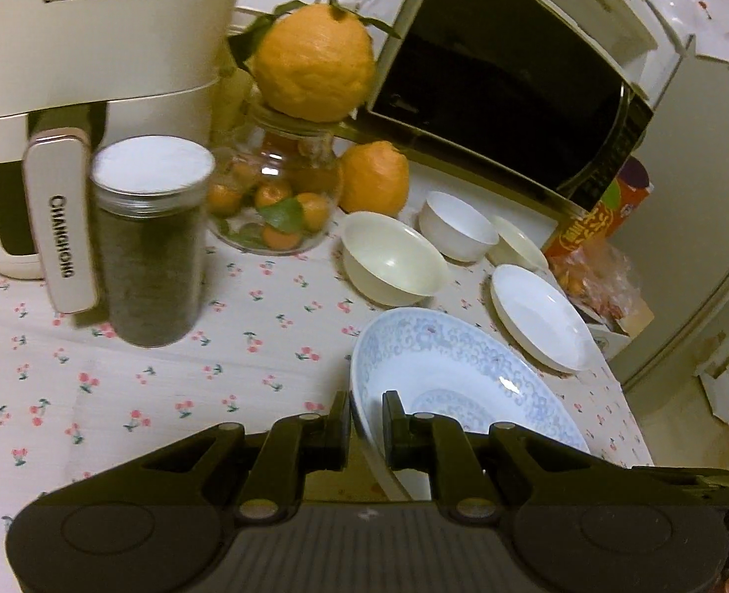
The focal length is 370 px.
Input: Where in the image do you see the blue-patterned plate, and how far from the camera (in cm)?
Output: column 448, row 375, 22cm
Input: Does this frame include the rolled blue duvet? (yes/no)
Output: No.
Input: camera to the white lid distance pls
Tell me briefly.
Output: Estimated at 16cm.
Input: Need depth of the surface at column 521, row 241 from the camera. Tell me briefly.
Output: 55cm.
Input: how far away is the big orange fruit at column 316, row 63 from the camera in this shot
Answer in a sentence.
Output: The camera is 22cm from the big orange fruit at column 316, row 63.
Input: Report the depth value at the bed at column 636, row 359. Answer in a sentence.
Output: There isn't a bed in this view.
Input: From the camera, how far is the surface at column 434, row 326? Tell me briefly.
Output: Close to 23cm.
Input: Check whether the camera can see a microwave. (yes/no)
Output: Yes.
